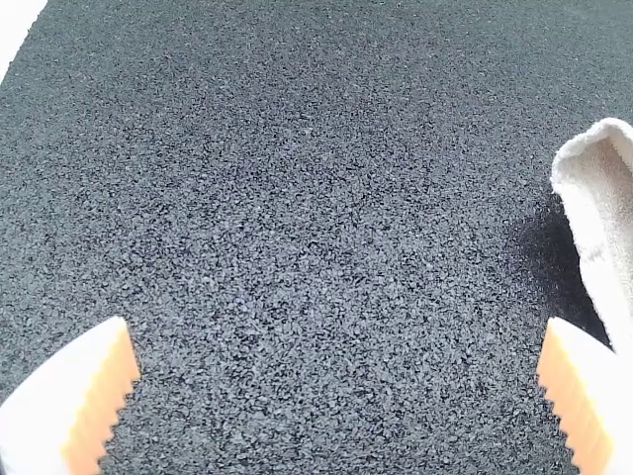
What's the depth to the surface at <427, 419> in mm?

172 mm

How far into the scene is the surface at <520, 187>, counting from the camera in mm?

236 mm

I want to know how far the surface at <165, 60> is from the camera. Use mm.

251 mm

